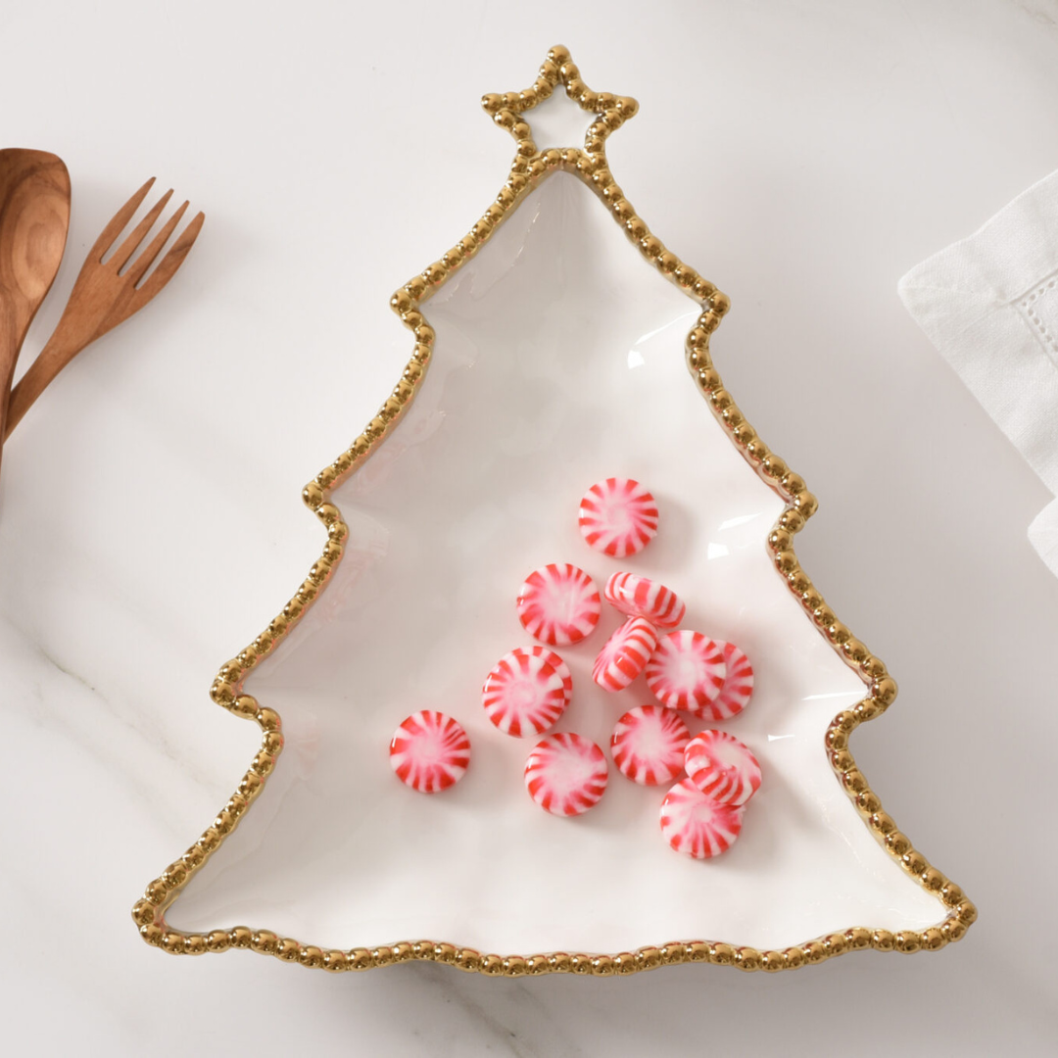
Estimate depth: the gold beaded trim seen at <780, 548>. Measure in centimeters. 44.1 centimetres
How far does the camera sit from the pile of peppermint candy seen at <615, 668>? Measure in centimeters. 44.5 centimetres
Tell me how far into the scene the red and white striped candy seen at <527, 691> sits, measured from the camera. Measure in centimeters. 44.9 centimetres
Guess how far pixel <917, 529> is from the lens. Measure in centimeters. 49.1 centimetres
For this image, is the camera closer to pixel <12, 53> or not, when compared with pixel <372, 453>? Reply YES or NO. NO
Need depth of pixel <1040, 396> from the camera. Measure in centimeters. 49.0 centimetres
